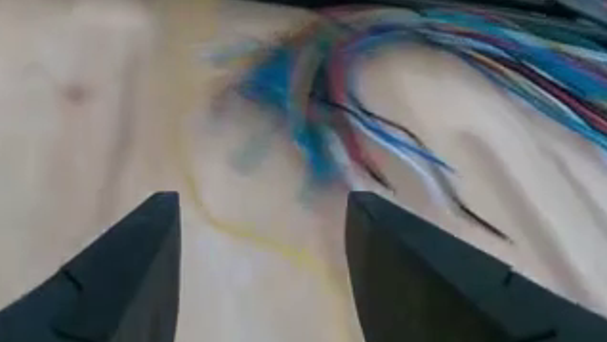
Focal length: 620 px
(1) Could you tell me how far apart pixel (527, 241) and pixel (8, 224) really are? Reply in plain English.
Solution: In the real scene, pixel (527, 241) and pixel (8, 224) are separated by 245 mm, point to point.
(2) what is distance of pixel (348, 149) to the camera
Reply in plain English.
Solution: Pixel (348, 149) appears at a camera distance of 333 mm.
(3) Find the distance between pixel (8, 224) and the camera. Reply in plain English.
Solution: Pixel (8, 224) sits 235 mm from the camera.
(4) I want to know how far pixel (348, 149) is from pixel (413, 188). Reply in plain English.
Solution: Measured in 3D, the distance from pixel (348, 149) to pixel (413, 188) is 38 mm.
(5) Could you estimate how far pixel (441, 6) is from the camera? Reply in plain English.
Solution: The estimated depth of pixel (441, 6) from the camera is 495 mm.
